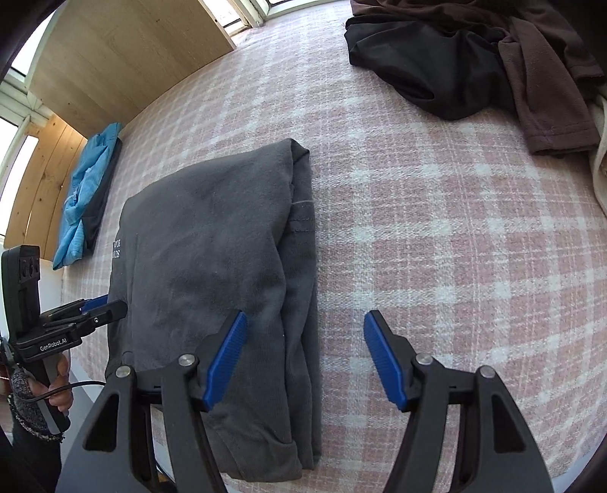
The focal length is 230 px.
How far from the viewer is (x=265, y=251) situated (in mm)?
124

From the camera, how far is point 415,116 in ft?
0.464

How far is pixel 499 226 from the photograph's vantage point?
0.108m

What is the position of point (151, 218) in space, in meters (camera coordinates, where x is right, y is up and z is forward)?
(-0.126, 0.027, 0.163)

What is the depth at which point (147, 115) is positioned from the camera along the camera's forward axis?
0.342m

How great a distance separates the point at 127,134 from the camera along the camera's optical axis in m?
0.364

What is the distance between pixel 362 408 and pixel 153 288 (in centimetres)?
16.4

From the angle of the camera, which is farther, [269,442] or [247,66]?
[247,66]

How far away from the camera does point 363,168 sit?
148mm

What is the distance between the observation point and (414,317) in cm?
11.9

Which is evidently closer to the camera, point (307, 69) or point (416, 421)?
point (416, 421)

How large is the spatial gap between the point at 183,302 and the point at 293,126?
0.532 ft

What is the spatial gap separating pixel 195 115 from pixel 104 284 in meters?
0.280

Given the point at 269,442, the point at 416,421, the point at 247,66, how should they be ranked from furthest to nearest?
the point at 247,66 > the point at 269,442 > the point at 416,421

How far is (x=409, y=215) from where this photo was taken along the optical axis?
13.1 centimetres

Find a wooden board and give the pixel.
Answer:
[125, 57]

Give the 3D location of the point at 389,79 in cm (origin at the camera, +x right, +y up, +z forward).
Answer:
(6.7, 13.5, 13.7)

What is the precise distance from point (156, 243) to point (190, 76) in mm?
374
